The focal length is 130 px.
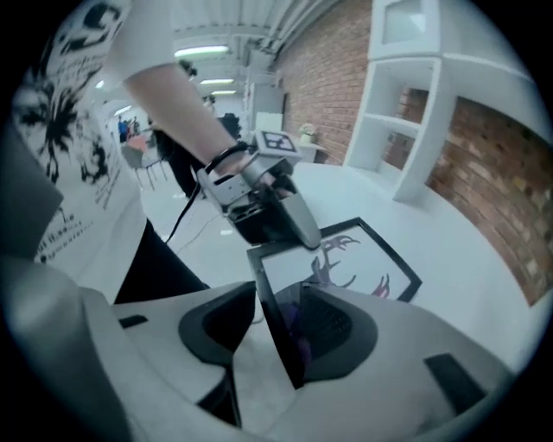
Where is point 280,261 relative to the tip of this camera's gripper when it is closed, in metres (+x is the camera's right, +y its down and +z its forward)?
(0.013, -0.001, 0.045)

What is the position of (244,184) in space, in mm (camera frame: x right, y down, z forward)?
(-37, -40, 151)

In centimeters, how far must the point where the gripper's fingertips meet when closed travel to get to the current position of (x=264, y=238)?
8.0

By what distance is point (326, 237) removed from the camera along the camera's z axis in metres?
0.177

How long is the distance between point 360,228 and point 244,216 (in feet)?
0.603

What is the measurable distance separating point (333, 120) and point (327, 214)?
3.794ft

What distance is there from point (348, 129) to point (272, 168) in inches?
41.01

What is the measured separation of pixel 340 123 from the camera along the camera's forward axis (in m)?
0.858

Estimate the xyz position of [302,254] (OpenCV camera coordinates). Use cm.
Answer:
(3.4, 4.6, 15.8)

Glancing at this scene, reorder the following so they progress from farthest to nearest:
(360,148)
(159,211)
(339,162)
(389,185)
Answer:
(159,211), (339,162), (360,148), (389,185)

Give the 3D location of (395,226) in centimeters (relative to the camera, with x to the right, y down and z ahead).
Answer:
(28.1, 2.2, 24.2)

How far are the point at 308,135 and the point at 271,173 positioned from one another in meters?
1.286

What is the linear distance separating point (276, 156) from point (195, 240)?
119.7cm

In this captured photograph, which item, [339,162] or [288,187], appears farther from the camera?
[339,162]

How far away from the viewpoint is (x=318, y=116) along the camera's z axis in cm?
111.7

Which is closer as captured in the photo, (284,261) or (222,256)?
(284,261)

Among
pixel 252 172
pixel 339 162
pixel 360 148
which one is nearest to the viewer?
pixel 252 172

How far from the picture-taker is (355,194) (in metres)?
0.341

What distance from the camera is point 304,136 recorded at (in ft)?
3.858

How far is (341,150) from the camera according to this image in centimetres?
91.1

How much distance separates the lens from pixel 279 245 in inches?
6.65

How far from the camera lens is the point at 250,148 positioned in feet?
0.577

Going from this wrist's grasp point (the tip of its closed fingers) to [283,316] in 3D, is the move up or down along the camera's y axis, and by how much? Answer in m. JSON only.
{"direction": "down", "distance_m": 0.036}

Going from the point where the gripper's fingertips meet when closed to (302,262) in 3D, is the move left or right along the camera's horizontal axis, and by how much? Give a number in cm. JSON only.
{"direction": "right", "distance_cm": 4.0}

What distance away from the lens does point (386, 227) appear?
0.775 ft

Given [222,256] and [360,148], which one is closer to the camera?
[360,148]

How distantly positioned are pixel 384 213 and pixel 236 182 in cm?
35.3
